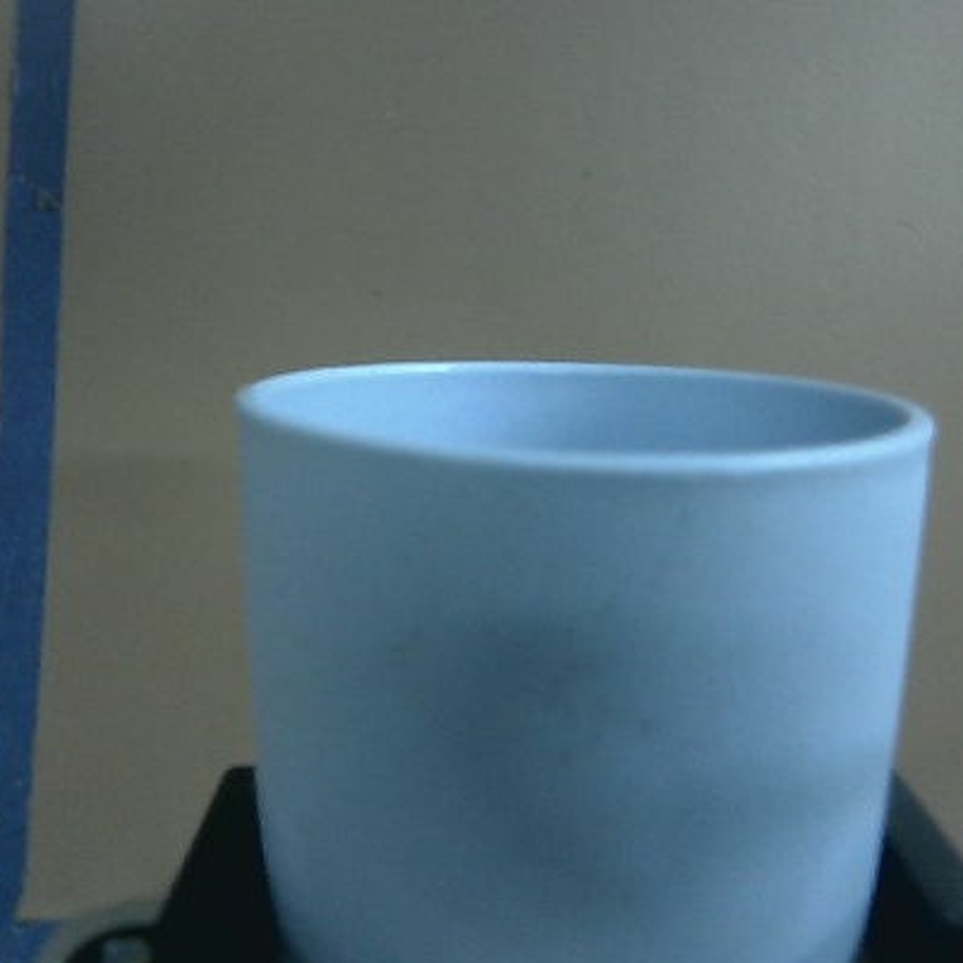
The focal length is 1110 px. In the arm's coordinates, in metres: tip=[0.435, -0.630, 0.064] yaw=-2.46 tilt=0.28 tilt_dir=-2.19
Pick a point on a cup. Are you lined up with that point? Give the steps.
Cup: at (583, 612)
Where the gripper would land: (550, 806)
Offset right in the picture ≈ -0.012 m, ignoring height (the point only appears right of the landing spot because of the viewpoint)
Offset up in the picture ≈ 0.039 m
Picture right, in the arm's axes = (cos(yaw), sin(yaw)) = (cos(-2.46), sin(-2.46)) = (-0.777, -0.630)
Picture up, in the arm's axes = (-sin(yaw), cos(yaw)) = (0.630, -0.777)
Move = offset right × picture right + offset up × picture up = -0.012 × (-0.777, -0.630) + 0.039 × (0.630, -0.777) = (0.034, -0.023) m
Target = tip + move = (0.435, -0.630) + (0.034, -0.023) = (0.469, -0.653) m
Length of the move = √(0.034² + (-0.023)²) = 0.041 m
Lined up (within 0.02 m)? 0.041 ≥ 0.02, so no
